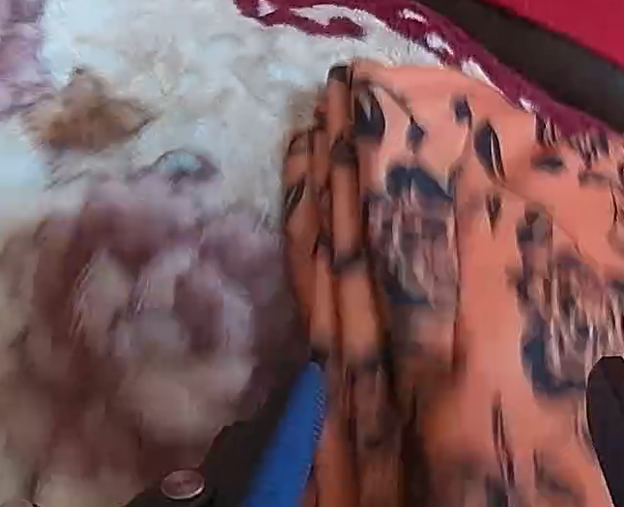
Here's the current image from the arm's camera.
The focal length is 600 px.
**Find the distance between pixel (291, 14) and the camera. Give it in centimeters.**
Approx. 30.1 centimeters.

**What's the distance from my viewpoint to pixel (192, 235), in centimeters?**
Approx. 21.6 centimeters.

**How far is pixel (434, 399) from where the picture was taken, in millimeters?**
Approx. 150 millimeters.

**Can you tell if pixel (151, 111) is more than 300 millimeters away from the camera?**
No.

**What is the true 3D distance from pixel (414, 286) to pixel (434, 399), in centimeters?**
Approx. 3.5 centimeters.

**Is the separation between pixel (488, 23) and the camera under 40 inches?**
Yes.

